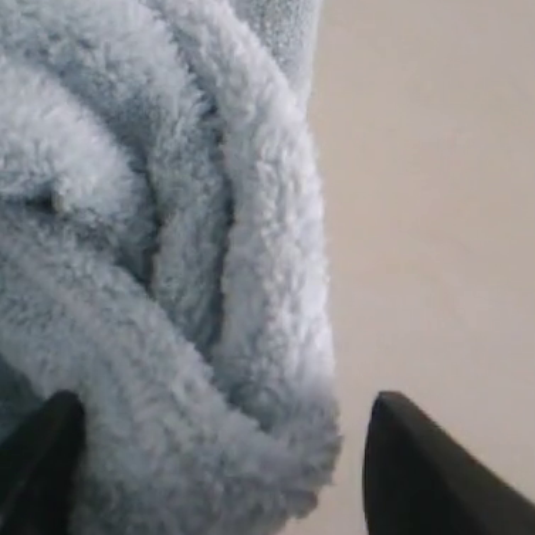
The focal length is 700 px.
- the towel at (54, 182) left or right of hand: left
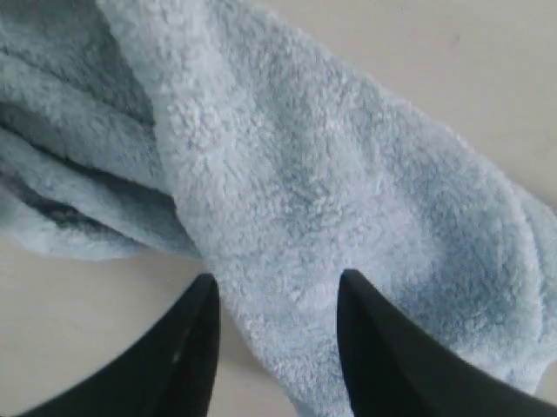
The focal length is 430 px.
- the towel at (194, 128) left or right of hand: left
